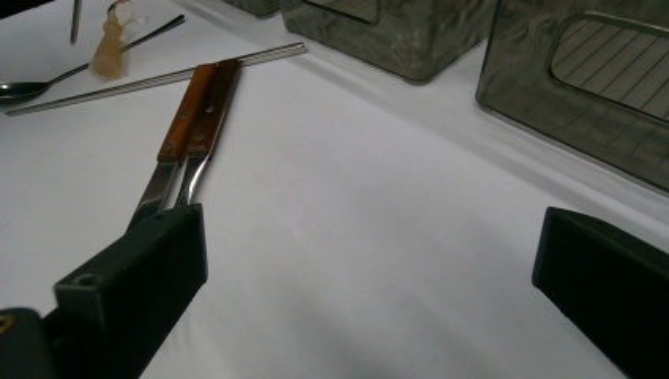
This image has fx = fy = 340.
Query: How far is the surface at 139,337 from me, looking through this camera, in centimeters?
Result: Approximately 6.7 cm.
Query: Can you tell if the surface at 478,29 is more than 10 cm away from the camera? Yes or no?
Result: Yes.
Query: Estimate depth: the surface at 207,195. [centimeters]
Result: Somewhere near 18.7 cm.
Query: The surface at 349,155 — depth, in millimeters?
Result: Depth: 190 mm.
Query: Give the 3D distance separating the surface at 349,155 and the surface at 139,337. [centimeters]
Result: approx 14.0 cm
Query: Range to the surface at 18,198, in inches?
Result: It's about 8.3 in away.
